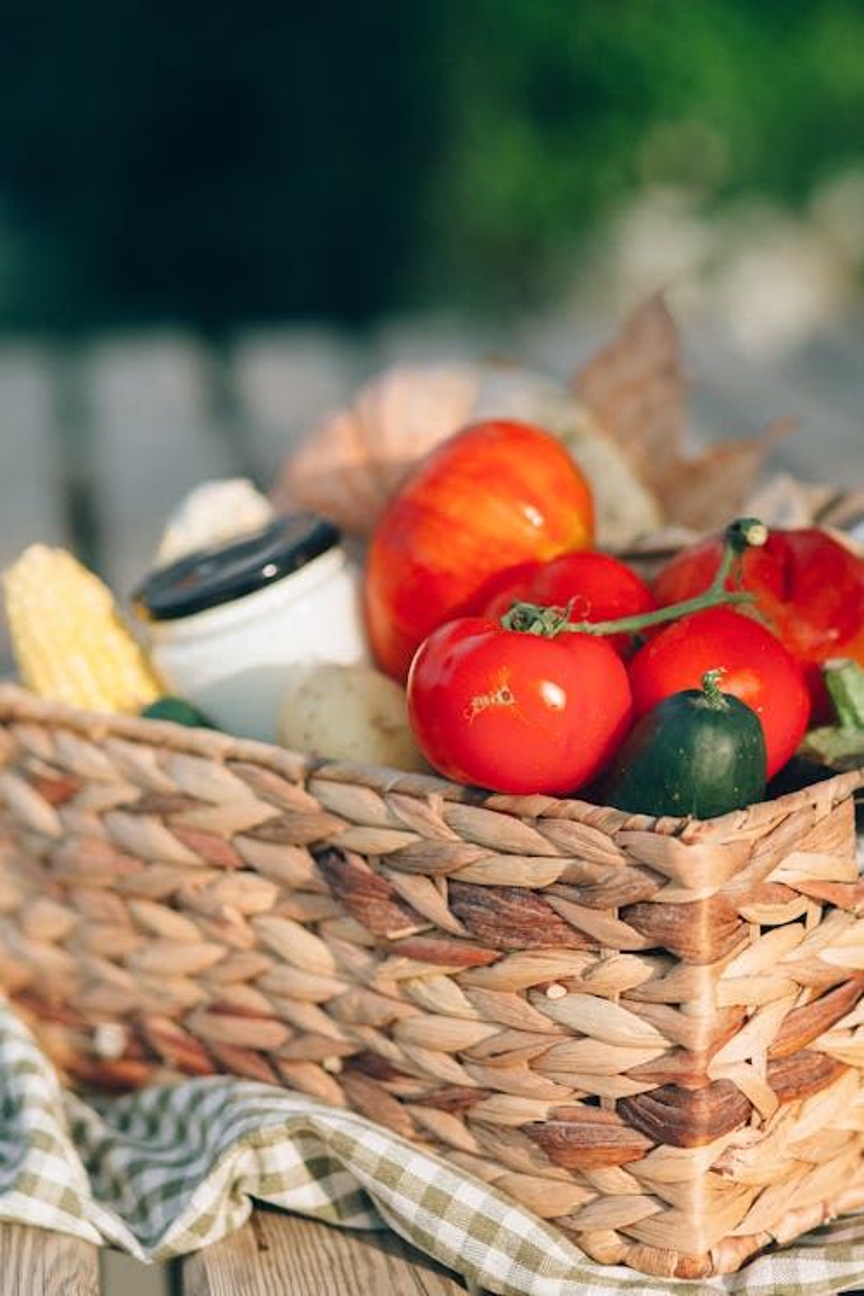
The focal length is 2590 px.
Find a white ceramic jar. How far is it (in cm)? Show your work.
Position in the image: (253, 619)
Opposite edges: (161, 678), (349, 560)
Size in pixels = sqrt((349 - 161)^2 + (678 - 560)^2) = 222 px
Physical size ≈ 7.8 cm
Depth = focal length * physical size / size in pixels = 2590 * 7.8 / 222 = 91.0 cm
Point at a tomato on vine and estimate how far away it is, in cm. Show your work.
Position in the image: (467, 531)
Opposite edges: (367, 624), (560, 441)
Size in pixels = sqrt((560 - 367)^2 + (624 - 441)^2) = 266 px
Physical size ≈ 9.3 cm
Depth = focal length * physical size / size in pixels = 2590 * 9.3 / 266 = 90.6 cm
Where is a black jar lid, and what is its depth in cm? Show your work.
Position in the image: (234, 567)
Opposite edges: (135, 609), (334, 527)
Size in pixels = sqrt((334 - 135)^2 + (609 - 527)^2) = 215 px
Physical size ≈ 7.6 cm
Depth = focal length * physical size / size in pixels = 2590 * 7.6 / 215 = 91.6 cm
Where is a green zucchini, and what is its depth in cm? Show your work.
Position in the image: (692, 756)
Opposite edges: (605, 794), (761, 724)
Size in pixels = sqrt((761 - 605)^2 + (794 - 724)^2) = 171 px
Physical size ≈ 5.0 cm
Depth = focal length * physical size / size in pixels = 2590 * 5.0 / 171 = 75.7 cm
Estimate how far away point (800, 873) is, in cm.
76.3
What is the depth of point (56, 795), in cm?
88.0
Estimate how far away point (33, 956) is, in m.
0.899
